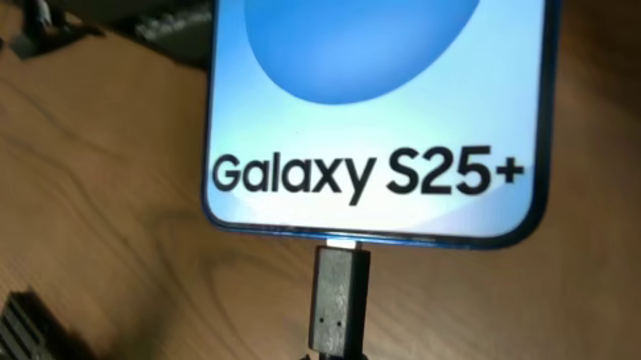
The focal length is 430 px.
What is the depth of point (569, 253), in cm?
24.8
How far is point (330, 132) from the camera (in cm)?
8.4
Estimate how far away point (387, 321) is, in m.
0.295
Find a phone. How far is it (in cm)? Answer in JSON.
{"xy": [381, 104], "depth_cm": 7.9}
